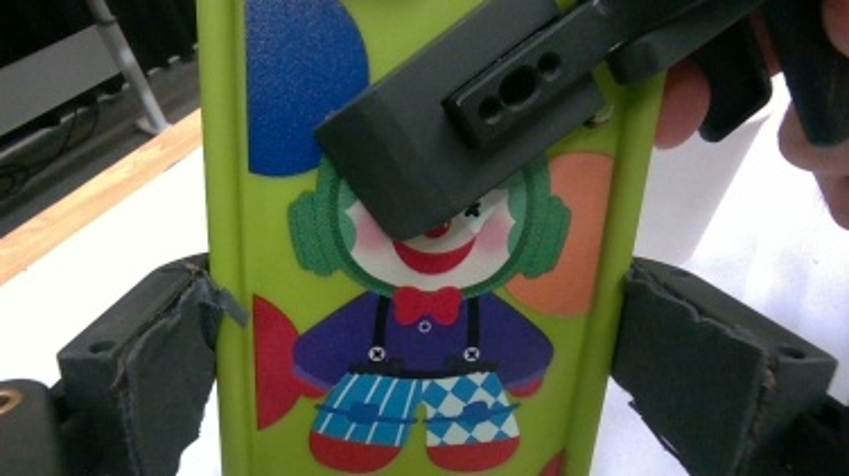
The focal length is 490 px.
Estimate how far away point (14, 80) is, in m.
1.386
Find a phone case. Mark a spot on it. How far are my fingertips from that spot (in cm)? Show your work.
Where the fingertips would meet: pixel (412, 299), depth ≈ 11.4 cm
Phone case: pixel (414, 362), depth ≈ 9.2 cm
Ahead = object depth - fingertip depth = 9.2 - 11.4 = -2.2 cm
Right of the fingertips ≈ -0.1 cm
Down from the fingertips ≈ 1.0 cm
Distance = √(ahead² + right² + down²) = √((-2.2)² + (-0.1)² + 1.0²) = 2.4 cm
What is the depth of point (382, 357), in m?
0.092
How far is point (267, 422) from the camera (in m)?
0.096
